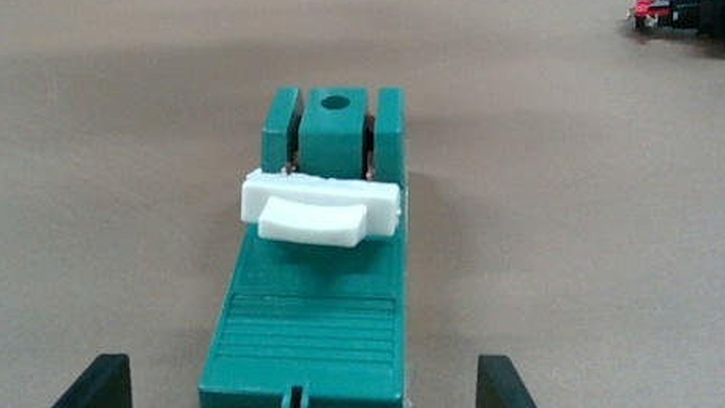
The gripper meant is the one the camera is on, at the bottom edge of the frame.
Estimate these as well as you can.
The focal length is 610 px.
### how much left or right till im lined up with the white lever at column 320, row 210
Just about 0.5 centimeters to the right.

### please estimate depth for the white lever at column 320, row 210
Estimated at 15.4 centimeters.

### vertical gripper-frame offset to the white lever at column 320, row 210?
Go 5.1 centimeters up.

